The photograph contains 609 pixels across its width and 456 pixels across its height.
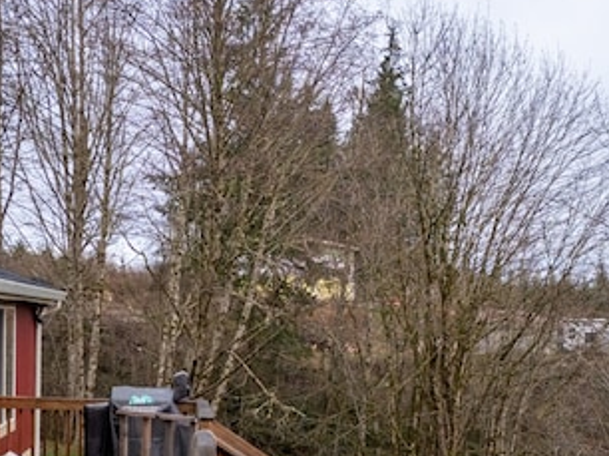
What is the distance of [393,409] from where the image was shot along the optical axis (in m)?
14.1

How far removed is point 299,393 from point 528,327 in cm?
534

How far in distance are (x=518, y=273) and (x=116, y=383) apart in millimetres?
8726

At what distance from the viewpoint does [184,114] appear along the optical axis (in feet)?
43.2

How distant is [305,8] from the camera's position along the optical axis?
536 inches

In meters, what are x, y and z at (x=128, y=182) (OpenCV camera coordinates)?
(-3.26, -0.83, 14.06)

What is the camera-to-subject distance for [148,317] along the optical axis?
1423 centimetres

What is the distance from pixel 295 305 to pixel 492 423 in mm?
4203

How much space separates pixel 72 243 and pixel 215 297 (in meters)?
2.88

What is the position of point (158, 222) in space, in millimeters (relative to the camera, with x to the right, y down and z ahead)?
(-2680, -96, 13857)

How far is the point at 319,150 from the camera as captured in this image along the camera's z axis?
13.9m

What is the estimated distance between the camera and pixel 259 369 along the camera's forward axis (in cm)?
1633

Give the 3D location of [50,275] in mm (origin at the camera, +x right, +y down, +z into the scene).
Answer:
(-5111, 958, 14988)

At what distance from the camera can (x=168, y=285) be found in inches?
538

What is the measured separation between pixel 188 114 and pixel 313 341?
5.72 meters

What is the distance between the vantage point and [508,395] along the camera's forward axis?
13.4 meters

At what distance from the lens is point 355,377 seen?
15277 millimetres

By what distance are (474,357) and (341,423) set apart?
3.75 metres
